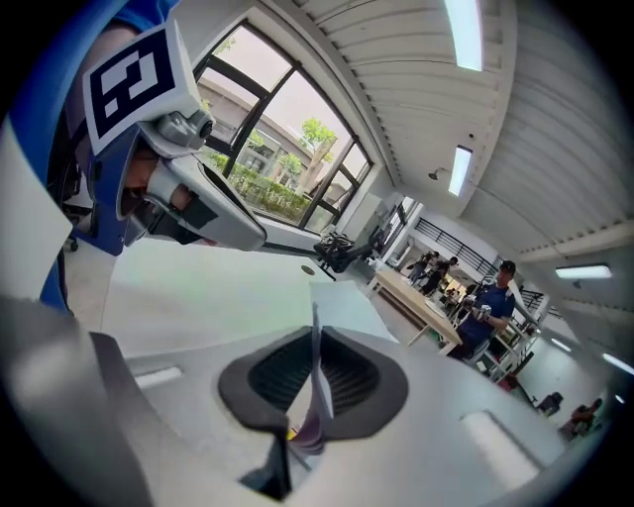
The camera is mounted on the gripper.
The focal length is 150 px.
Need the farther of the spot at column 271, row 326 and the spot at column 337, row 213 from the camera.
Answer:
the spot at column 337, row 213
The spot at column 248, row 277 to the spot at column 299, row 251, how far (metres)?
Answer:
2.71 m
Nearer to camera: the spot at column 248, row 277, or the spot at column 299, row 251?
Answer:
the spot at column 248, row 277
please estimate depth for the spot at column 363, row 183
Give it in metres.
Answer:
3.17 m
